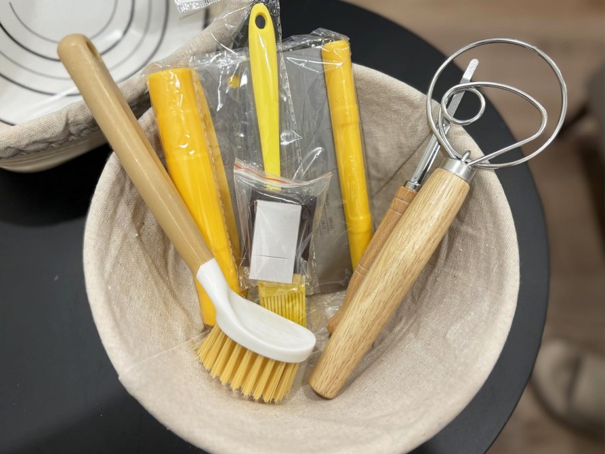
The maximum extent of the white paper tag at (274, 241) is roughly 0.05m.
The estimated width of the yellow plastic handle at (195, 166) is 0.03m.
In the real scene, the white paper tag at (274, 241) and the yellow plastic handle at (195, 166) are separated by 0.06m, point to point.
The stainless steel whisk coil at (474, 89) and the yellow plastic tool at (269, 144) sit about 0.12m from each other.
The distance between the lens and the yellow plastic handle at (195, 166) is 0.36m.
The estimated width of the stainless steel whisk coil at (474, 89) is 0.08m.
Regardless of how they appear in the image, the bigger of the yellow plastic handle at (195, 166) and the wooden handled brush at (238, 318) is the wooden handled brush.
